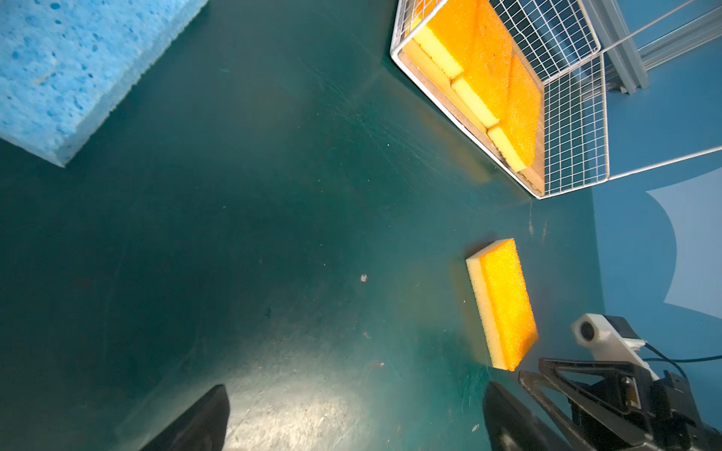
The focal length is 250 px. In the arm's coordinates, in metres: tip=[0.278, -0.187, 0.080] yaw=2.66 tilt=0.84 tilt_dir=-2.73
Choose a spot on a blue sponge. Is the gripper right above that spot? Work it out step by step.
Blue sponge: pixel (79, 49)
Going straight down, the gripper lands at: (291, 342)
Error right in the image ~ -0.099 m
Error up in the image ~ 0.124 m
Image right, in the arm's axes = (cos(yaw), sin(yaw)) = (cos(2.66), sin(2.66)) = (-0.886, 0.463)
Image up, in the arm's axes = (-sin(yaw), cos(yaw)) = (-0.463, -0.886)
Move = error right * image right + error up * image up = -0.099 * (-0.886, 0.463) + 0.124 * (-0.463, -0.886) = (0.030, -0.156) m
Target = tip + move = (0.278, -0.187) + (0.030, -0.156) = (0.308, -0.343) m
Length of the move = sqrt(0.030**2 + (-0.156)**2) = 0.159 m
Lined up (within 0.02 m)? 0.159 >= 0.02, so no
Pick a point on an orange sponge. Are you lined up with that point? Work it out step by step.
Orange sponge: pixel (492, 265)
Going straight down, the gripper lands at: (291, 342)
Error right in the image ~ 0.197 m
Error up in the image ~ 0.046 m
Image right, in the arm's axes = (cos(yaw), sin(yaw)) = (cos(2.66), sin(2.66)) = (-0.886, 0.463)
Image up, in the arm's axes = (-sin(yaw), cos(yaw)) = (-0.463, -0.886)
Move = error right * image right + error up * image up = 0.197 * (-0.886, 0.463) + 0.046 * (-0.463, -0.886) = (-0.196, 0.050) m
Target = tip + move = (0.278, -0.187) + (-0.196, 0.050) = (0.082, -0.137) m
Length of the move = sqrt((-0.196)**2 + 0.050**2) = 0.202 m
Lined up (within 0.02 m)? 0.202 >= 0.02, so no
